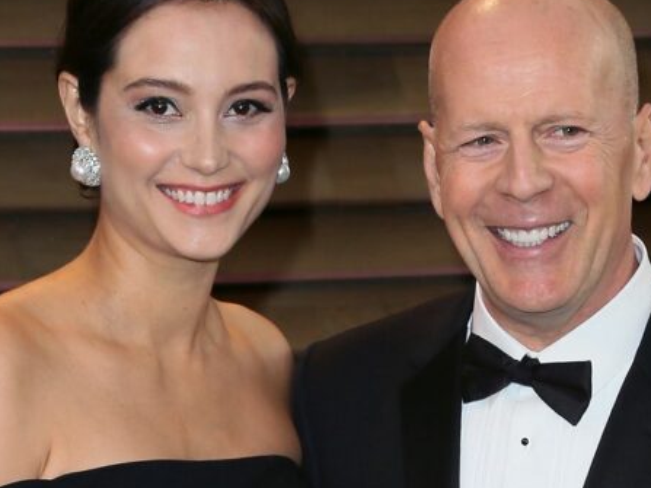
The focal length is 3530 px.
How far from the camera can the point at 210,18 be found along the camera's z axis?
5.08 m

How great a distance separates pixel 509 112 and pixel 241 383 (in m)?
1.09

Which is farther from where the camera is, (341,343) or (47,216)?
(47,216)

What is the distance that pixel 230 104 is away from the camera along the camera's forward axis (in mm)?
5150

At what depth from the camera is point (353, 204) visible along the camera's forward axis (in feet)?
26.8

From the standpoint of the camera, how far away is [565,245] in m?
4.76

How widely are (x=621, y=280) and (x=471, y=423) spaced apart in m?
0.29

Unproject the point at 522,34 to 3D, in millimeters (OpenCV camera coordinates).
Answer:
(263, -281, 4727)

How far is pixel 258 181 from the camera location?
5.26 metres

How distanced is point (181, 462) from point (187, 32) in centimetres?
62

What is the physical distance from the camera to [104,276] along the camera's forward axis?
5.33m

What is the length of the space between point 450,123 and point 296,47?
666 millimetres

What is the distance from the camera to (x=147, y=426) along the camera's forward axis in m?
5.15

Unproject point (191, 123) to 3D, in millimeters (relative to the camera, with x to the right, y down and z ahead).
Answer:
(-193, -174, 5084)

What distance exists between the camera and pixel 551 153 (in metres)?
4.73

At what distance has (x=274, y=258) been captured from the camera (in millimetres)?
8047

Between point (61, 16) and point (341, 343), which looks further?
point (61, 16)

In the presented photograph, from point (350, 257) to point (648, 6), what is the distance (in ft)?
2.92

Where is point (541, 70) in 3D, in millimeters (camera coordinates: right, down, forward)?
(287, -231, 4700)

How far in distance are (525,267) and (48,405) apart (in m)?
0.70

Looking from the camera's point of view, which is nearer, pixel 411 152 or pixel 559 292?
pixel 559 292
